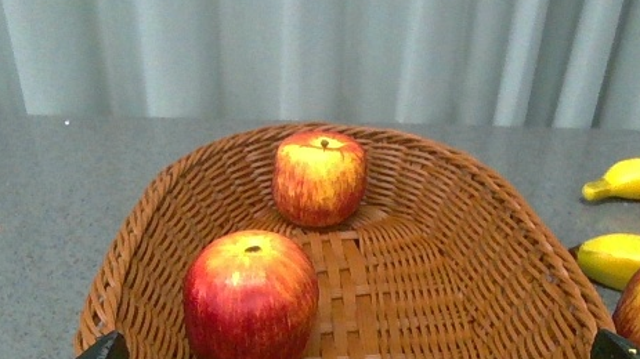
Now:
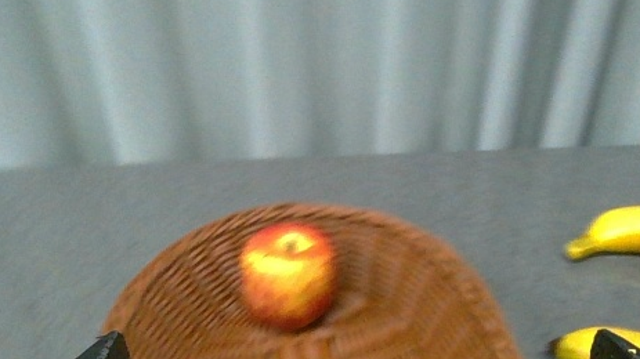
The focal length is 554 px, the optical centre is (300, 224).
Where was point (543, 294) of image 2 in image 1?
[560, 226]
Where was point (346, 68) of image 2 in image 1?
[372, 43]
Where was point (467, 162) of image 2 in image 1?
[485, 133]
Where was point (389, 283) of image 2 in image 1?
[413, 198]
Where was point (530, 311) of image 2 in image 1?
hidden
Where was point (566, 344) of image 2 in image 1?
[586, 248]
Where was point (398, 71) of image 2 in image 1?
[422, 46]
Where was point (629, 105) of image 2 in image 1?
[638, 98]
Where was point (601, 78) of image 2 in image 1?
[612, 70]
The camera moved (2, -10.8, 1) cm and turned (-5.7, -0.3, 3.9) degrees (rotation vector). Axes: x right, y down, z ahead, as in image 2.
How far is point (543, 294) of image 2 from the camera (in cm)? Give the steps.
Same point in image 1: (560, 226)
Lens distortion: small
With the camera's turn undone = (560, 226) rotated by (5.7, 0.3, -3.9) degrees = (563, 153)
Shift in y = 153 - 294 = -141 px
Pixels from centre = 153 - 224 = -71 px
Depth = (focal length * move down - pixels from centre * move ahead) / shift = (554 * (-10.8) - (-71) * 1) / (-141) = (-5983.2 - (-71)) / (-141) = -5912.2 / (-141) = 41.9 cm
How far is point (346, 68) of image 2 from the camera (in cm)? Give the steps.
Same point in image 1: (372, 43)
Lens distortion: small
With the camera's turn undone = (372, 43) rotated by (5.7, 0.3, -3.9) degrees = (363, -25)
Shift in y = -25 - 68 = -93 px
Pixels from centre = -25 - 224 = -249 px
Depth = (focal length * move down - pixels from centre * move ahead) / shift = (554 * (-10.8) - (-249) * 1) / (-93) = (-5983.2 - (-249)) / (-93) = -5734.2 / (-93) = 61.7 cm
